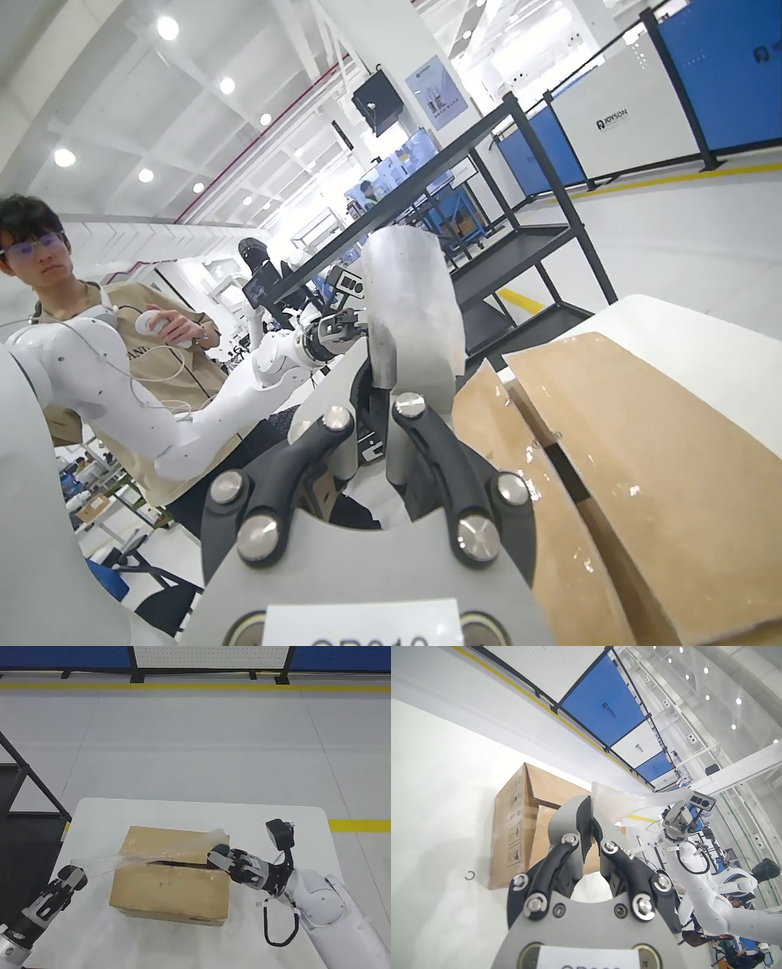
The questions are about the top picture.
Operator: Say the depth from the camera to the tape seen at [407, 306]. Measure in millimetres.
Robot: Approximately 108 millimetres.
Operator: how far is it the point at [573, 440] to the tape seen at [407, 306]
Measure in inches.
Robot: Approximately 8.5 inches.
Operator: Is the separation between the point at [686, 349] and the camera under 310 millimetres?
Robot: Nope.
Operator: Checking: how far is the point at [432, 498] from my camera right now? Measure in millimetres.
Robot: Approximately 73 millimetres.
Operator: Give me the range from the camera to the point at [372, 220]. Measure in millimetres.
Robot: Approximately 727 millimetres.
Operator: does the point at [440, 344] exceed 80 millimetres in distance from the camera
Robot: Yep.
